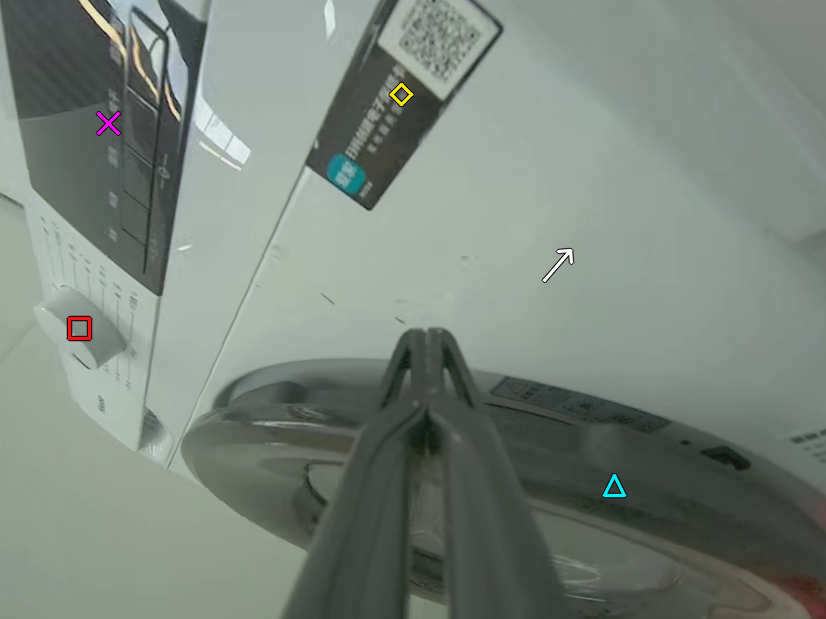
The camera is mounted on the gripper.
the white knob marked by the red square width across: 5 cm
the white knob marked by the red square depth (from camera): 30 cm
